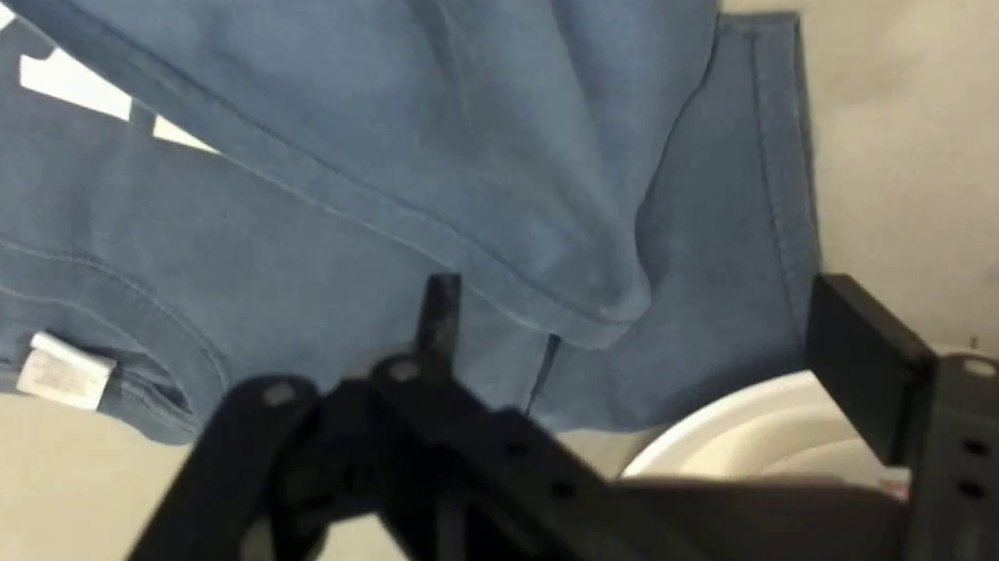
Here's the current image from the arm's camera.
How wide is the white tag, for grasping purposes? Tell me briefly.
The real-world width of the white tag is close to 3.5cm.
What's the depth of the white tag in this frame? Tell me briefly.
The distance from the camera to the white tag is 33.6cm.
